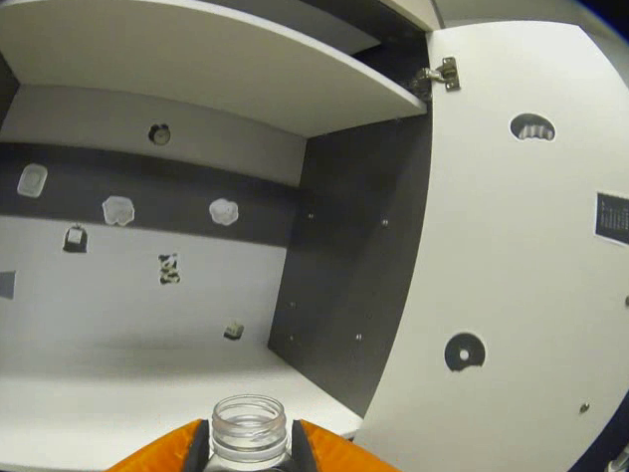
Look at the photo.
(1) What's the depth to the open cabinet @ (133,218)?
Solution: 36.2 cm
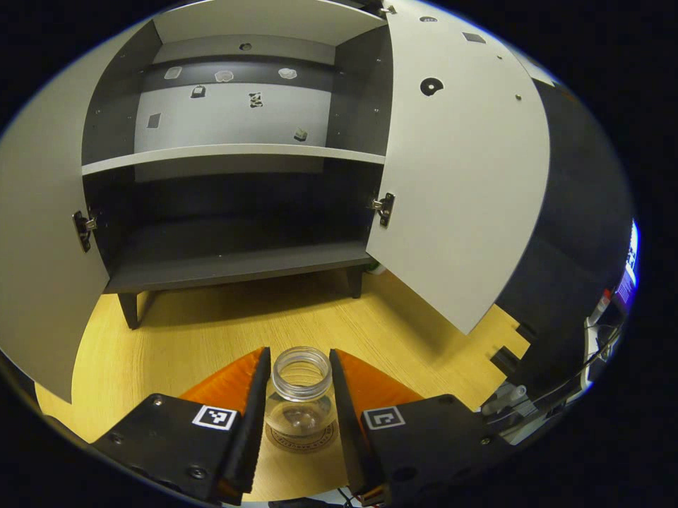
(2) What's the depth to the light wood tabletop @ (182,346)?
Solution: 26.1 cm
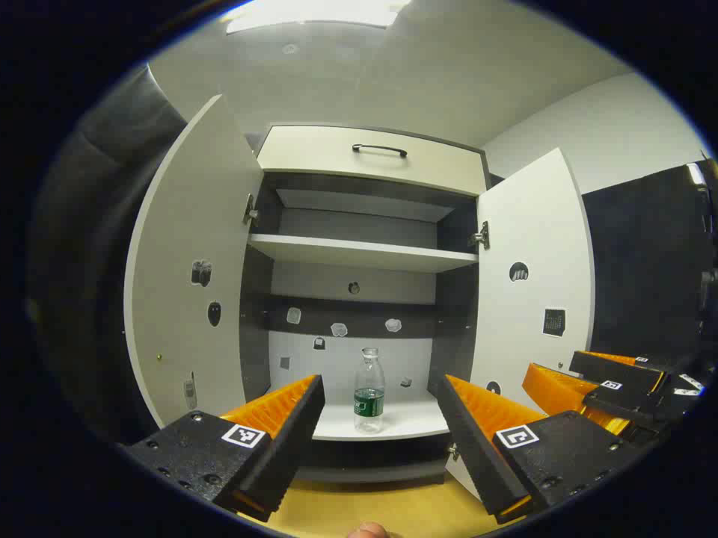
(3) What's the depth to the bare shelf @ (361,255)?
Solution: 48.3 cm
